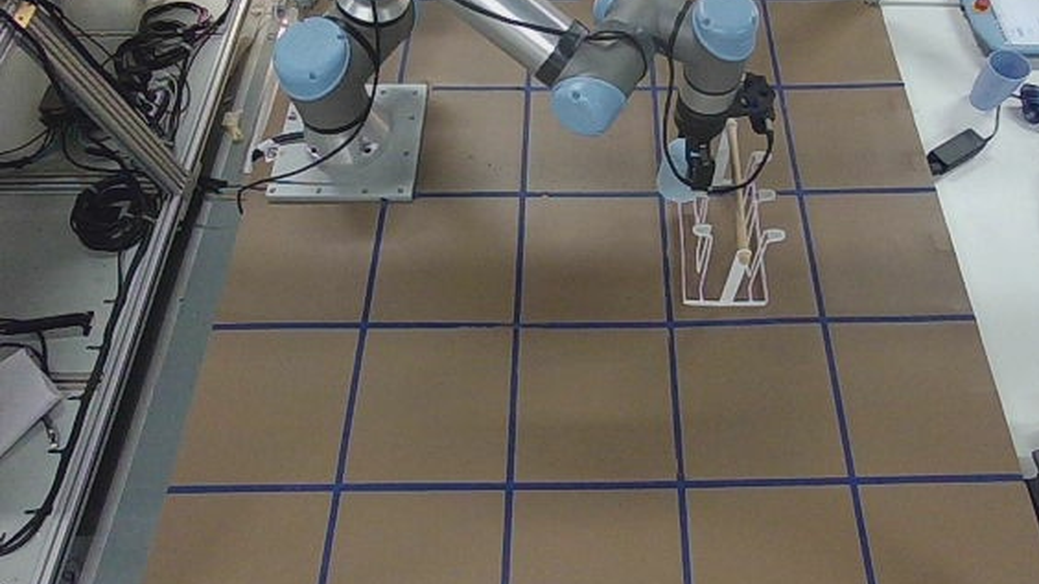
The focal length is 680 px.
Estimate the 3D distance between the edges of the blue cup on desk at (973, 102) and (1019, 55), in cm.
12.0
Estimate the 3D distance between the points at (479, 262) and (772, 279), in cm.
47.8
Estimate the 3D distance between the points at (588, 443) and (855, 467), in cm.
37.6
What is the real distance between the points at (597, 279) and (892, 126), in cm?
62.6
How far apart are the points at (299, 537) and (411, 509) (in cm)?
15.1
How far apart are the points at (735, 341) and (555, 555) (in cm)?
40.3
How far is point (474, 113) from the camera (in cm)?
127.4
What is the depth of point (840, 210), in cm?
116.0
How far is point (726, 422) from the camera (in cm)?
98.8
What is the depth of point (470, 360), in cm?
103.5
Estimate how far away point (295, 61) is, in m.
1.022
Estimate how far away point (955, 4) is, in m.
1.487
